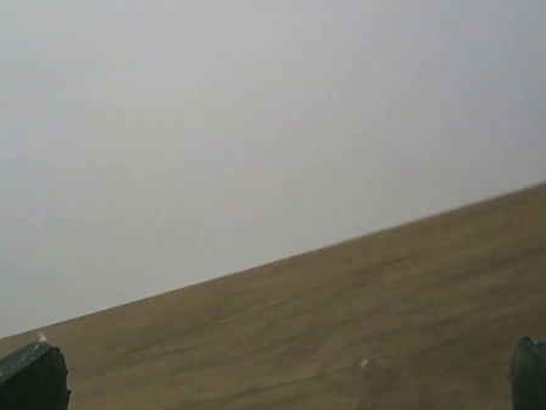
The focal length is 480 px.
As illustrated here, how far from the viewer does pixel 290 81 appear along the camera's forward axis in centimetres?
45.2

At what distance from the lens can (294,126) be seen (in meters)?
0.477

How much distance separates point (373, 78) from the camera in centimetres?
44.9

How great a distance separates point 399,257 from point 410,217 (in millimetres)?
65

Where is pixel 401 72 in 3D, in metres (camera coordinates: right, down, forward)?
(0.121, -0.125, 0.445)

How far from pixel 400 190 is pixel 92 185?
331 mm

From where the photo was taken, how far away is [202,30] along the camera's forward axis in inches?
16.79

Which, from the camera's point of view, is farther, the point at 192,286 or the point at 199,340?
the point at 192,286

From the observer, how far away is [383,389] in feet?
1.245

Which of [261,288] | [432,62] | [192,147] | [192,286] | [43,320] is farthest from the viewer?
[43,320]

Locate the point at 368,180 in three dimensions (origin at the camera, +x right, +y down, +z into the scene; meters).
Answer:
(0.102, -0.026, 0.510)

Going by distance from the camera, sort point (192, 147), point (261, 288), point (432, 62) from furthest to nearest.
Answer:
point (261, 288) → point (192, 147) → point (432, 62)

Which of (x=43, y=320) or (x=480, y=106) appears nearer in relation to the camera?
(x=480, y=106)

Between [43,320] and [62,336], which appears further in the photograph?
[43,320]

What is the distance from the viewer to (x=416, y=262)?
18.69 inches

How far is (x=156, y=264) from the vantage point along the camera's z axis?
0.579 metres

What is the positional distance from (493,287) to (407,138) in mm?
165

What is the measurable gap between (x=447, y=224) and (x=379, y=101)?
0.151 metres

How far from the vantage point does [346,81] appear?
45.1 centimetres

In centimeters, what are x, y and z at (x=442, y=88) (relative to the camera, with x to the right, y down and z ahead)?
(16.2, -11.2, 45.3)

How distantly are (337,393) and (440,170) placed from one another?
253mm

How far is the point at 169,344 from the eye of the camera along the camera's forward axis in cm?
51.0

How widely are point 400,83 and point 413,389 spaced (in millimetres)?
271
